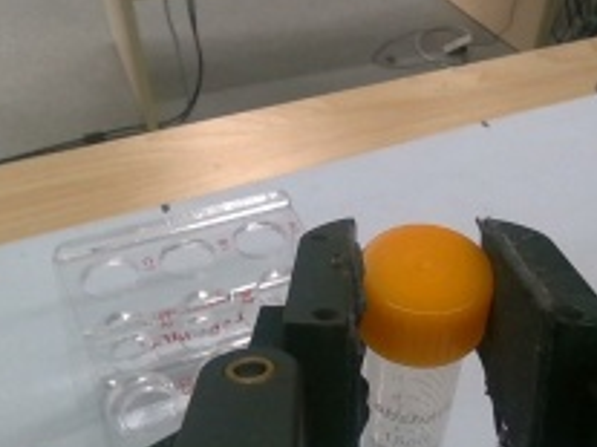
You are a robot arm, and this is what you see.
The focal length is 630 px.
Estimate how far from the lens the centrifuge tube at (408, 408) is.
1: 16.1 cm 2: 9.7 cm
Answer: 2
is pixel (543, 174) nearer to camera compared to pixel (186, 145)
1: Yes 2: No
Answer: 1
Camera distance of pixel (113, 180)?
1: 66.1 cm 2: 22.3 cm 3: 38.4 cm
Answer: 3
